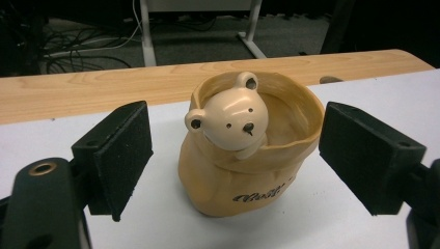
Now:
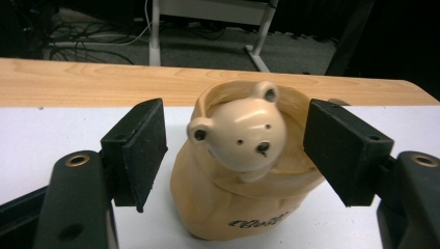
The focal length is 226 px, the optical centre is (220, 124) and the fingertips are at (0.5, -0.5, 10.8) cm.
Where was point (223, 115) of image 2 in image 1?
[213, 105]
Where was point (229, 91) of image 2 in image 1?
[220, 83]
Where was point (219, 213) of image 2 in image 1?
[223, 190]
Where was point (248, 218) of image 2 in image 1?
[249, 192]
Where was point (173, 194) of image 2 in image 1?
[182, 181]
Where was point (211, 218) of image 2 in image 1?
[216, 196]
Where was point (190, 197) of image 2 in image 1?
[197, 180]
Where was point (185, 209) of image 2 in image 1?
[193, 191]
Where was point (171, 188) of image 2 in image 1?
[180, 176]
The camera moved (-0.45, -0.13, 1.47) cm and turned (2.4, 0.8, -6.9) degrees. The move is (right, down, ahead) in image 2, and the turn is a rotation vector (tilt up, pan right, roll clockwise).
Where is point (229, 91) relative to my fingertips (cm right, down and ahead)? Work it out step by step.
In image 1: (220, 83)
Lens distortion: small
Corrected for the turn = (220, 83) rotated by (-2.4, -0.8, 6.9) degrees = (221, 93)
Disparity in x = 221 - 229 = -8 px, too small to triangulate
Estimated depth: about 12.7 cm
Right of the camera = (x - centre x) * depth / focal length = (229 - 220) * 12.7 / 226 = 0.5 cm
Down from the camera = (y - centre y) * depth / focal length = (91 - 124) * 12.7 / 226 = -1.9 cm
Offset = (right, down, depth) - fingertips = (0.5, -1.9, 12.7) - (0.5, -0.5, 10.8) = (0.0, -1.4, 1.9) cm
Would closing now pinch that exact spot? no
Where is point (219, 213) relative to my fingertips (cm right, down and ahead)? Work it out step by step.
In image 1: (223, 190)
Lens distortion: small
Corrected for the turn = (223, 190) rotated by (-2.4, -0.8, 6.9) degrees = (211, 200)
Disparity in y = 200 - 213 = -13 px
Pixels from centre = 200 - 124 = 76 px
Depth = (focal length * move down - pixels from centre * move ahead) / disparity = (226 * (-0.13) - 76 * 1.47) / (-13) = (-29.38 - 111.72) / (-13) = -141.1 / (-13) = 10.9 cm
Right of the camera = (x - centre x) * depth / focal length = (219 - 220) * 10.9 / 226 = 0.0 cm
Down from the camera = (y - centre y) * depth / focal length = (213 - 124) * 10.9 / 226 = 4.3 cm
Offset = (right, down, depth) - fingertips = (0.0, 4.3, 10.9) - (0.5, -0.5, 10.8) = (-0.5, 4.8, 0.1) cm
Would closing now pinch that exact spot? no
